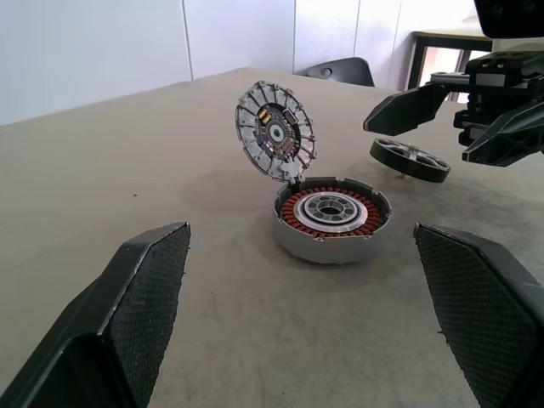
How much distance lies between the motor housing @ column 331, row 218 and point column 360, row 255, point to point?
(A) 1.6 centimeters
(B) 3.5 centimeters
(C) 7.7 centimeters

(B)

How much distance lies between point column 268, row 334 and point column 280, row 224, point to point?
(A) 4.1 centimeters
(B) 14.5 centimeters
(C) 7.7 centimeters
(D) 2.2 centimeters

(C)

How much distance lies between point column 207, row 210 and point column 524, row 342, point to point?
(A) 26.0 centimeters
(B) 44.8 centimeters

(A)

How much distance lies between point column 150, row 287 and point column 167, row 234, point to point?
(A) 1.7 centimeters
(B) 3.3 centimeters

(A)

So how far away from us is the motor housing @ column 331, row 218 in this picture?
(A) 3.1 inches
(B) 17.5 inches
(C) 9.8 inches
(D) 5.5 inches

(C)

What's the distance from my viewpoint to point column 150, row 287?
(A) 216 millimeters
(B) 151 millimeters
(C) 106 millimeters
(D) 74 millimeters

(D)

